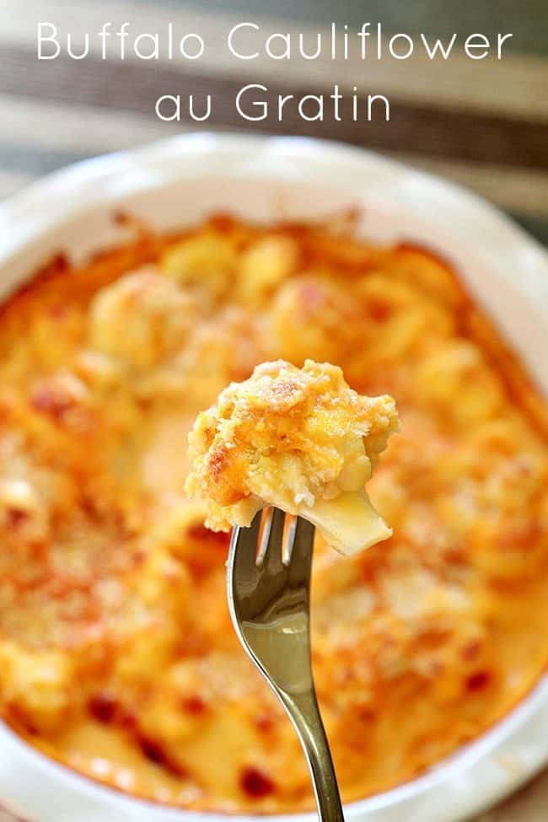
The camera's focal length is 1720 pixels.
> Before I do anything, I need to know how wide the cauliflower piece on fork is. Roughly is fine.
About 0.05m.
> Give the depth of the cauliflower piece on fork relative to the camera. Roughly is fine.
About 0.42m.
